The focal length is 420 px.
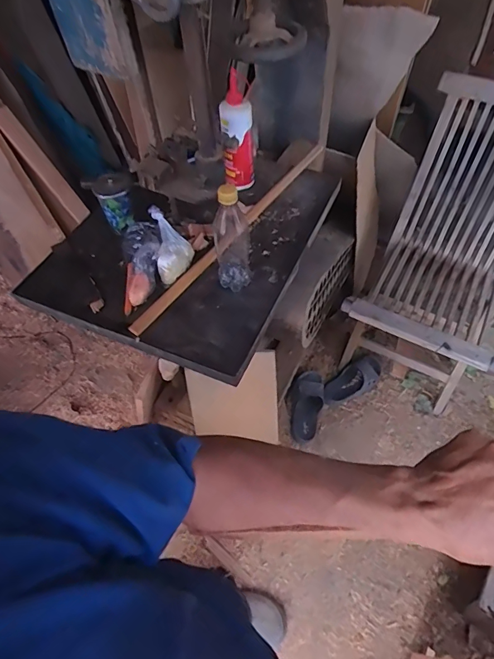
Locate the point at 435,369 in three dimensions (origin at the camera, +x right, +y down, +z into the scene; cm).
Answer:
(76.6, 16.2, 172.0)

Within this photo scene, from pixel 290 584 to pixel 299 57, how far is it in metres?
1.48

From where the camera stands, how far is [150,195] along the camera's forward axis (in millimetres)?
876

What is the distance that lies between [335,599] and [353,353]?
0.87 m

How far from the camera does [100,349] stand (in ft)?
6.33

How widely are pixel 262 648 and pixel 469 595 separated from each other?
101.9 cm

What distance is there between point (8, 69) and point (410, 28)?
1.25m

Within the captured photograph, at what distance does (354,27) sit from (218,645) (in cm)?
123.5

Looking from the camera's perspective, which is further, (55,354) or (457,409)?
(55,354)

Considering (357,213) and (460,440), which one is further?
(357,213)

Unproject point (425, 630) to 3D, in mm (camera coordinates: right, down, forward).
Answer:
(511, 863, 1213)

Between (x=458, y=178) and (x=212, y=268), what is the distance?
1.00 metres

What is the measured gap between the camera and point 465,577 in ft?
4.19

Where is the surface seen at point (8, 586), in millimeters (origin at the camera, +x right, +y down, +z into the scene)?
(-106, 115, 189)

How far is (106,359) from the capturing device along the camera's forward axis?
190.7 cm

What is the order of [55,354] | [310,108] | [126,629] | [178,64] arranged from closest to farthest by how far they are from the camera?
[126,629] < [178,64] < [310,108] < [55,354]

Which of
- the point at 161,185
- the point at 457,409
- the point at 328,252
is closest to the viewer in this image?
the point at 161,185

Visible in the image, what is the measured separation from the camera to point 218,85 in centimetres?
83.5

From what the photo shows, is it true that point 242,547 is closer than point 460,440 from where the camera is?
No

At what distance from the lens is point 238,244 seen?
0.88 m

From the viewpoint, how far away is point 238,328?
775 millimetres

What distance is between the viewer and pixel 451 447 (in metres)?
0.33

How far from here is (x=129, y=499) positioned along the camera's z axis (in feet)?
1.07
